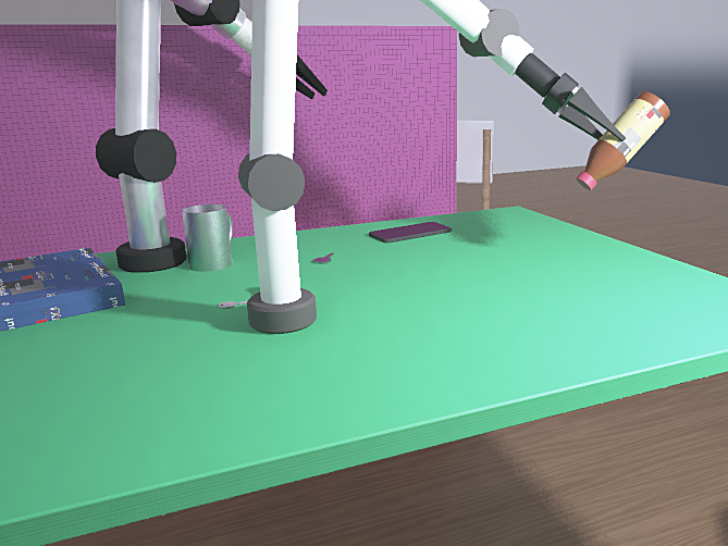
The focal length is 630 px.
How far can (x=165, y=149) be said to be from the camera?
3.500 ft

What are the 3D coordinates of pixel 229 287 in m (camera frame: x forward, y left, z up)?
(0.989, 0.208, -0.023)

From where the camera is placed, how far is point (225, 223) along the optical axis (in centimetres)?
107.8

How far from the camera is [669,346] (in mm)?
711

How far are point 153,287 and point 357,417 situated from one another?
0.528 meters

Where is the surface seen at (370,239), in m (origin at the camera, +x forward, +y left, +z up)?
(1.231, -0.014, 0.065)

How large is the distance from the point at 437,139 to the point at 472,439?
0.868 m

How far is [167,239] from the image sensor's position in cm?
111.3

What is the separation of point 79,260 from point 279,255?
43.6 centimetres

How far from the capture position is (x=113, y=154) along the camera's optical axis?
104.2 cm

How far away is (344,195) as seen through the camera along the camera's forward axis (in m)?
1.708

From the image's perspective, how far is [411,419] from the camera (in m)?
0.592

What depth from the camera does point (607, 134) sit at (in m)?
0.934

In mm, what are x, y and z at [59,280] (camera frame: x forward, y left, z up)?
(949, 443, -11)

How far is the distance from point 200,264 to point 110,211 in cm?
58.6

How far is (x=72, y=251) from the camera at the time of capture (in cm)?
110.0

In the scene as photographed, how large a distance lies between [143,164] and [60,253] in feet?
0.712

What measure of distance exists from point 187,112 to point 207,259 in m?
0.606
